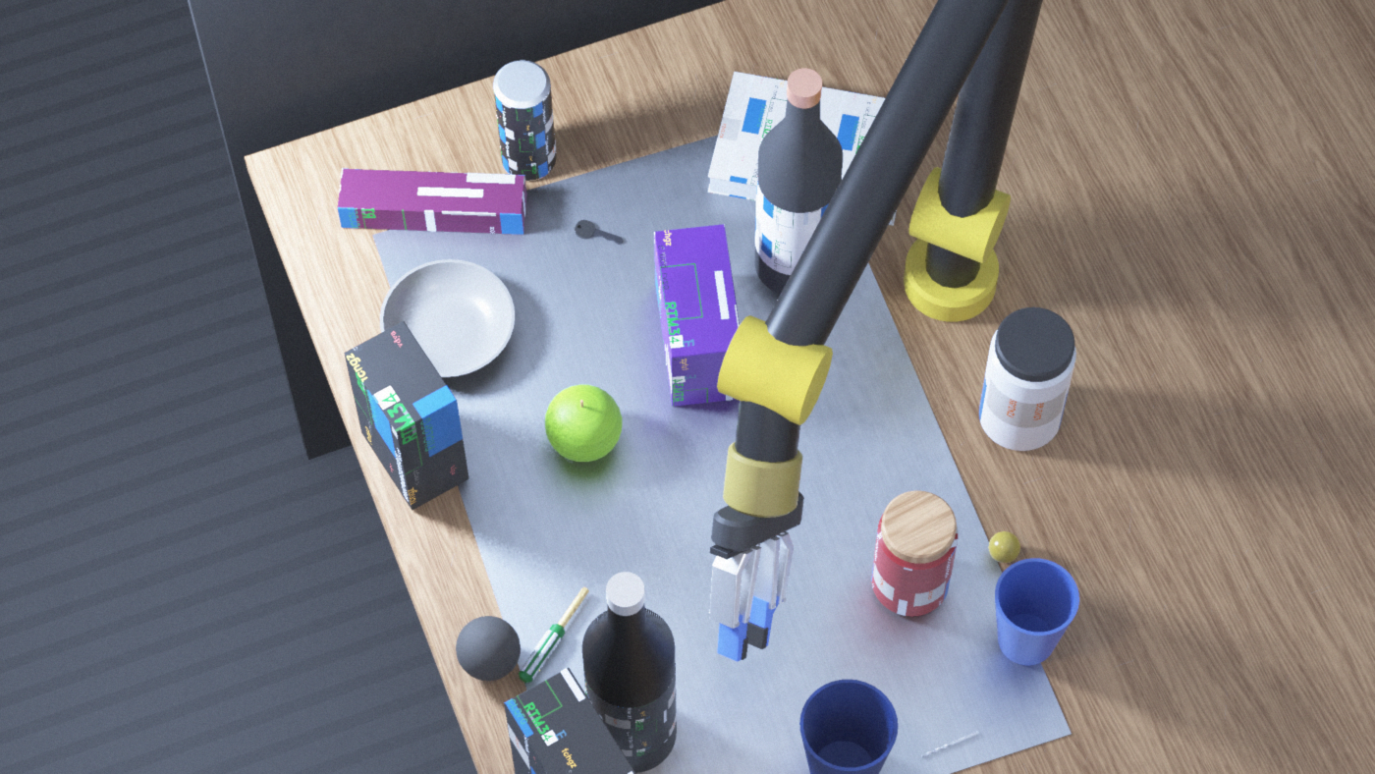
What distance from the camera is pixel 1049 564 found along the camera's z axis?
2532 millimetres

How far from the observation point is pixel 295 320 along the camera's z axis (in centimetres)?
320.8

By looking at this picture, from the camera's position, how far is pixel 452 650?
2.595m

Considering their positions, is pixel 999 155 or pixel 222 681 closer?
pixel 999 155

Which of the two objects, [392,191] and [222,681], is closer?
[392,191]

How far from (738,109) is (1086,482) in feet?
1.640

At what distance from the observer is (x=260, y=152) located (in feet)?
9.329

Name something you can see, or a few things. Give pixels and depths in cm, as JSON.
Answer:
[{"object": "box", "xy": [408, 414], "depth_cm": 253.1}, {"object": "jar", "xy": [1027, 378], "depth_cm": 256.7}]

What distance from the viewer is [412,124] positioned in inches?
112.53

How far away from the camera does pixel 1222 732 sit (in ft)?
8.387

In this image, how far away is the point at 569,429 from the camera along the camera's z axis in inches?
103.62

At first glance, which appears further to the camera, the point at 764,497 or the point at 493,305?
the point at 493,305

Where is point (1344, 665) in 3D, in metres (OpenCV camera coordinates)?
(0.578, 0.245, 2.586)

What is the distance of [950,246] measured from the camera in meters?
2.649

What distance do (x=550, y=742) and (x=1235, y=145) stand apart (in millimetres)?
980

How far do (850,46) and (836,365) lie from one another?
14.20 inches

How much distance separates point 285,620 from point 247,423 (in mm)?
263

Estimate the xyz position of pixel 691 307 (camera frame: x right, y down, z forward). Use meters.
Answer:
(0.004, -0.071, 2.649)
